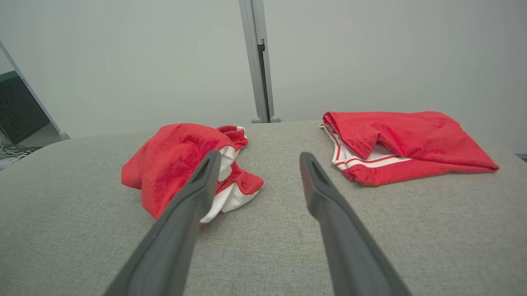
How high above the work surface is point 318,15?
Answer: around 165 millimeters
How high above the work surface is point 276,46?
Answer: around 97 millimeters
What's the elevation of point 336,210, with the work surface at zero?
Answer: around 136 millimeters
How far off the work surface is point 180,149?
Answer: around 84 millimeters
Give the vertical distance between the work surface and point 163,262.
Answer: around 148 millimeters
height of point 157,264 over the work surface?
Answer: around 149 millimeters
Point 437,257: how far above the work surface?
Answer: around 0 millimeters
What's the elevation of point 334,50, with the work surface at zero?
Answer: around 71 millimeters
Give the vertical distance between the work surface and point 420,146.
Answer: around 22 millimeters
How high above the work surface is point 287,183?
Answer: around 0 millimeters
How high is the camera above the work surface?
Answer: around 201 millimeters
